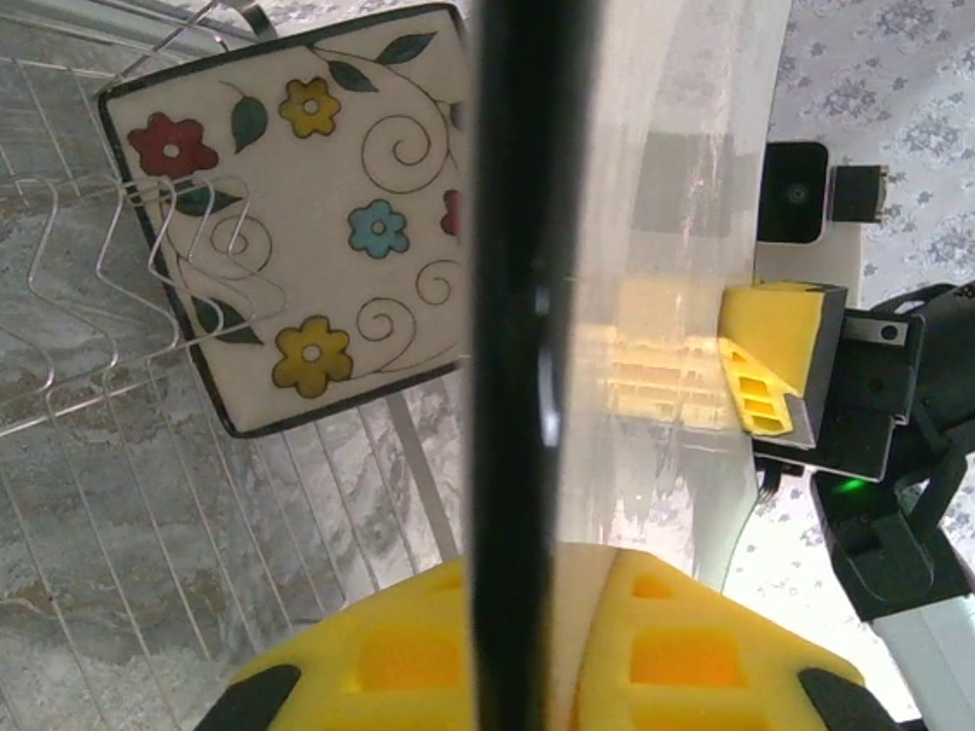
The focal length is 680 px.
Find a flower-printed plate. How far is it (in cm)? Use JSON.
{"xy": [303, 226], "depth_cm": 40.6}
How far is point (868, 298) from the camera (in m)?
0.704
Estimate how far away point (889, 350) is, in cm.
25.9
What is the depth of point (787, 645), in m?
0.066
